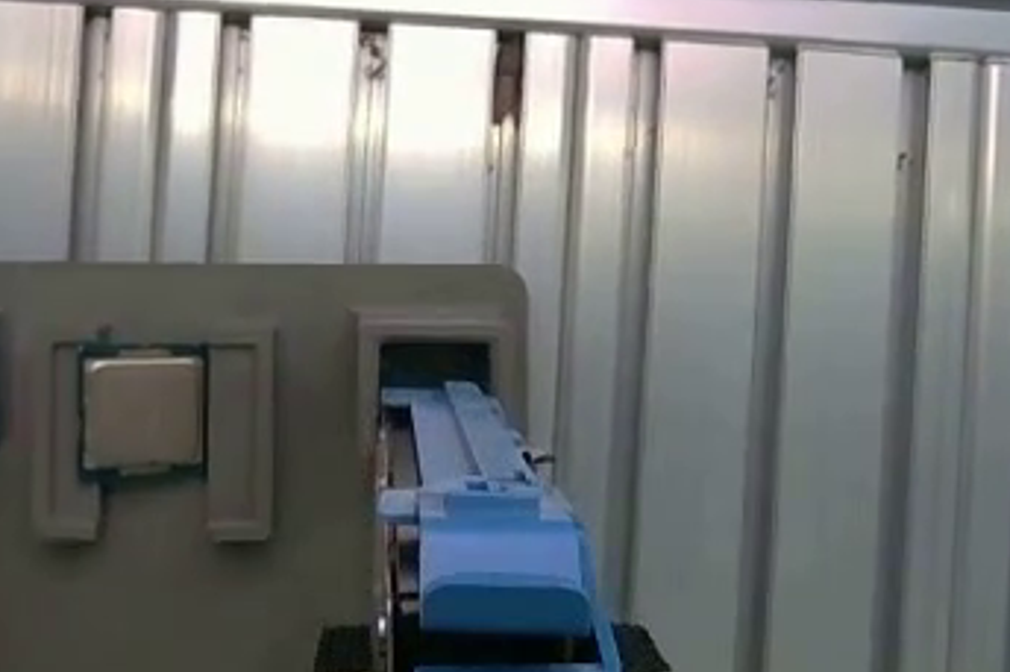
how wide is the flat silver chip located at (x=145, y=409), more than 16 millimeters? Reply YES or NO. YES
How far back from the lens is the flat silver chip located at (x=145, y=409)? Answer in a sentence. The flat silver chip located at (x=145, y=409) is at a depth of 317 millimeters.
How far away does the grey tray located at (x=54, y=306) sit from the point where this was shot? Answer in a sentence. In camera coordinates, the grey tray located at (x=54, y=306) has a depth of 325 millimeters.
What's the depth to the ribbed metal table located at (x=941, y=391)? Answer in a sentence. In camera coordinates, the ribbed metal table located at (x=941, y=391) has a depth of 341 millimeters.
